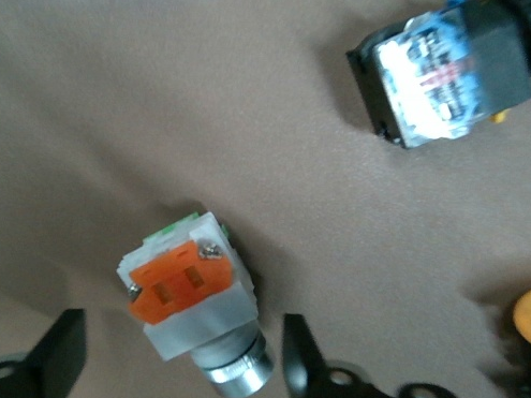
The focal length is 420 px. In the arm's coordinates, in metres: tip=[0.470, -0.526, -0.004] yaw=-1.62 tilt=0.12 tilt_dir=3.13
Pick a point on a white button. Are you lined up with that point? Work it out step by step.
White button: at (191, 315)
Where the gripper would land: (184, 341)
Error right in the image ~ 0.005 m
Error up in the image ~ 0.028 m
Image right, in the arm's axes = (cos(yaw), sin(yaw)) = (cos(-1.62), sin(-1.62)) = (-0.049, -0.999)
Image up, in the arm's axes = (-sin(yaw), cos(yaw)) = (0.999, -0.049)
Move = error right * image right + error up * image up = 0.005 * (-0.049, -0.999) + 0.028 * (0.999, -0.049) = (0.028, -0.006) m
Goal = tip + move = (0.470, -0.526) + (0.028, -0.006) = (0.498, -0.532) m
Distance to move = sqrt(0.028**2 + (-0.006)**2) = 0.029 m
Lined up (within 0.02 m)? 0.029 >= 0.02, so no
